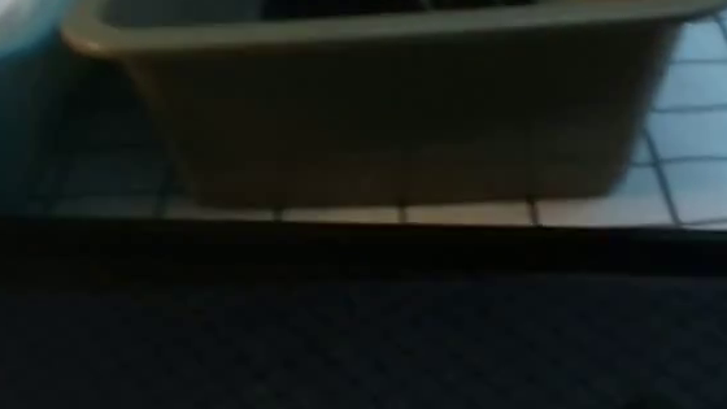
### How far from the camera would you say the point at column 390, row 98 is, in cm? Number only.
40.8

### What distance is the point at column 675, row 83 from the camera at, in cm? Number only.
52.3

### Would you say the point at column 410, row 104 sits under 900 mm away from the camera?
yep

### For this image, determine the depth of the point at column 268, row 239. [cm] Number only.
43.4

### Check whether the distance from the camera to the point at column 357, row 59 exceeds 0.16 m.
yep

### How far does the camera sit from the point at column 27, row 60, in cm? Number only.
41.2

